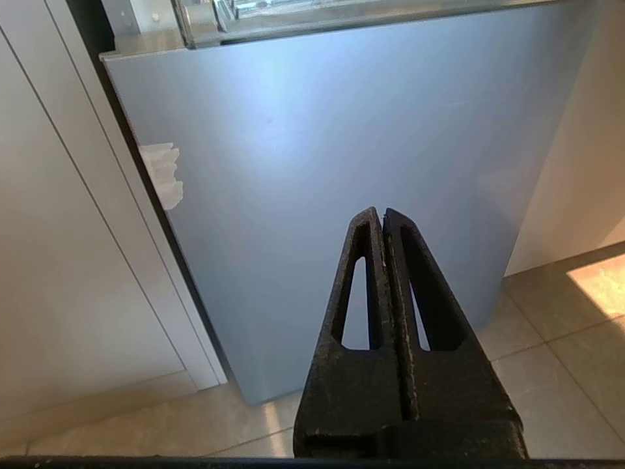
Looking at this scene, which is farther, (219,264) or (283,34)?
(219,264)

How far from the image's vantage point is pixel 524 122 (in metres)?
0.605

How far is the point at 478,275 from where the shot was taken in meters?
0.838

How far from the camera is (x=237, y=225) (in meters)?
0.594

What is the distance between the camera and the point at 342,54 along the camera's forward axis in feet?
1.549

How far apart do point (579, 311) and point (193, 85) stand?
3.504 ft

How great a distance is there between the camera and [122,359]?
2.785 ft

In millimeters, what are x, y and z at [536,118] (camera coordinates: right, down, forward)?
(337, -175, 607)

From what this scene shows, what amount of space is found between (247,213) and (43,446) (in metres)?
0.782

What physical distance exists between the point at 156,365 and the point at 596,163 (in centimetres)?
99.2

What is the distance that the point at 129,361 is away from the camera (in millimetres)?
855

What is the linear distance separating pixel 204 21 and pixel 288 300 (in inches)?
17.26

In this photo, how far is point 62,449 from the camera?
0.939 meters

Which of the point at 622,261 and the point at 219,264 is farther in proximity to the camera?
the point at 622,261

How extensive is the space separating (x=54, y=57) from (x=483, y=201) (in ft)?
2.062

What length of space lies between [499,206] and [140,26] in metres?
0.594

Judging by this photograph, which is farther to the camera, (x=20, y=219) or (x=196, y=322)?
(x=196, y=322)

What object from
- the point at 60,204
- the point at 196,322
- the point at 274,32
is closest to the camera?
the point at 274,32

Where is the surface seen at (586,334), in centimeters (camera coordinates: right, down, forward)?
(68.2, 24.9, 99.1)

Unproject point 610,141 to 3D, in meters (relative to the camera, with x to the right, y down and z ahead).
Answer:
(0.589, -0.184, 0.784)

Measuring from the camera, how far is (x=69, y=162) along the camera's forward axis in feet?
1.870

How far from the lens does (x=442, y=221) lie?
700mm

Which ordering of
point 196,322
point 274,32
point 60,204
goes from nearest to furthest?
point 274,32 < point 60,204 < point 196,322
